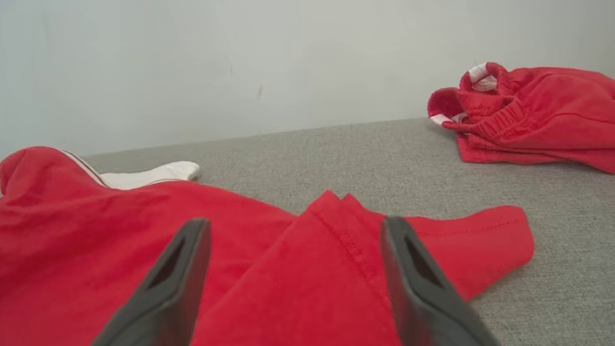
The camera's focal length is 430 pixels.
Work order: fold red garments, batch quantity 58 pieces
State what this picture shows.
Red fabric items with some white parts lie on a grey surface in front of a pale wall, with two dark gripper fingers in the foreground.
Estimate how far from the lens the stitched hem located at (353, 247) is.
about 0.218 m
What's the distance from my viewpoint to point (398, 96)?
about 0.567 m
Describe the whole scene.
A large piece of red cloth is spread across the lower part of a grey, textured surface, and a crumpled red bundle with white patches sits at the upper right. A plain pale wall is behind them. Two blurry dark gripper fingers reach in from the bottom edge.
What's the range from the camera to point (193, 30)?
about 0.540 m
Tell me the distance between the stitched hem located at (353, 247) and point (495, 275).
about 0.070 m
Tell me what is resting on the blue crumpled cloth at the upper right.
Nothing; that cloth is red.
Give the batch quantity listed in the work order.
The batch quantity is 58 pieces.
